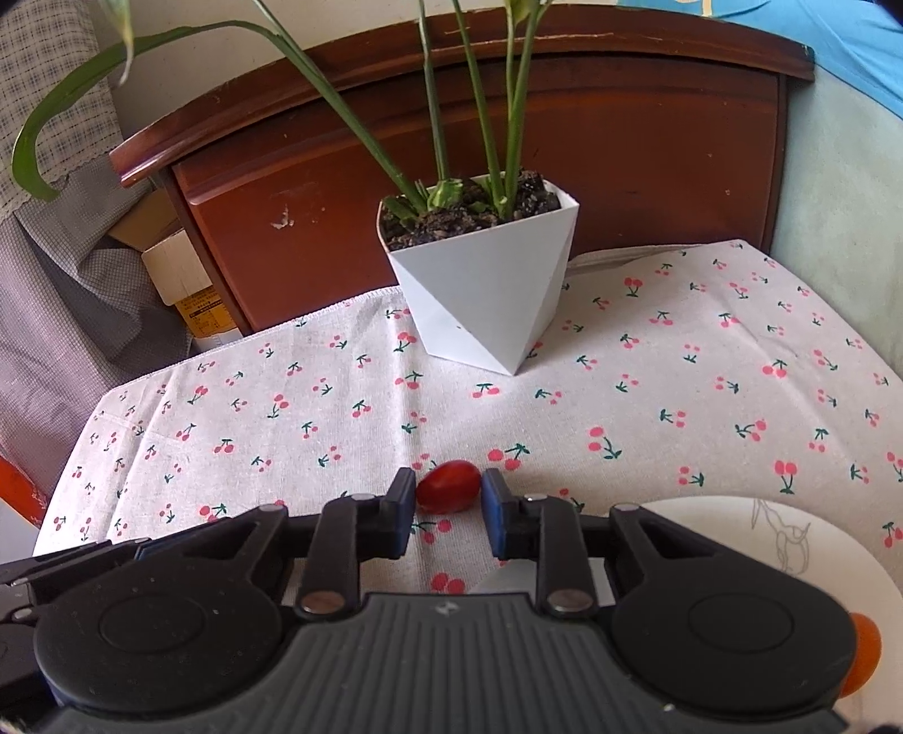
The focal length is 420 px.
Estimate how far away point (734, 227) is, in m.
0.264
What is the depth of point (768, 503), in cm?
11.4
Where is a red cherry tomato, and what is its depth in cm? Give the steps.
Pixel: (450, 488)
Edges: (448, 462), (448, 513)
Span in the image = 513 - 462 = 51 px
Actual span ~ 2.0 cm
Distance from the camera = focal length * actual span / span in the image = 420 * 2.0 / 51 = 16.5 cm
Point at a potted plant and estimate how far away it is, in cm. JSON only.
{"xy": [478, 250], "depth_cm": 16.8}
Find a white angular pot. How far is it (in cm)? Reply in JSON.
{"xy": [481, 294], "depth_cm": 18.3}
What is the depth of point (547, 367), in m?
0.217
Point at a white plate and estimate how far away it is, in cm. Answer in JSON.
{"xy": [788, 538], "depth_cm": 10.4}
